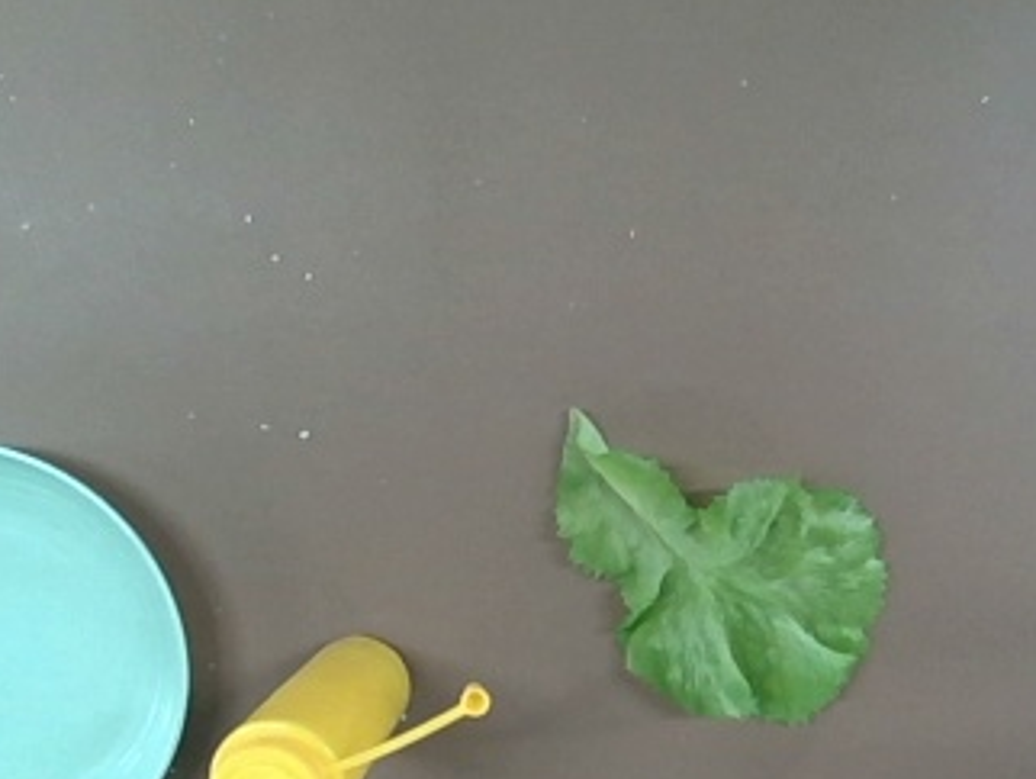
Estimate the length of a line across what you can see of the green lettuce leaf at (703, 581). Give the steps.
Physical size ≈ 14.5 cm
Edges: (563, 539), (870, 633)
Size in the image = √((870 − 563)² + (633 − 539)²) = 321 px
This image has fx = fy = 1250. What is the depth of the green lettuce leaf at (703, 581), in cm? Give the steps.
Distance from the camera = focal length × physical size ÷ size in the image = 1250 × 14.5 ÷ 321 = 56.5 cm
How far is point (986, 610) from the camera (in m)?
0.566
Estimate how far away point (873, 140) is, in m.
0.532
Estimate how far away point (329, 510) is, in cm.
55.9
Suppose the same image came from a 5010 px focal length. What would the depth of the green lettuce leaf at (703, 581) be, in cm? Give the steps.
Distance from the camera = focal length × physical size ÷ size in the image = 5010 × 14.5 ÷ 321 = 226.3 cm
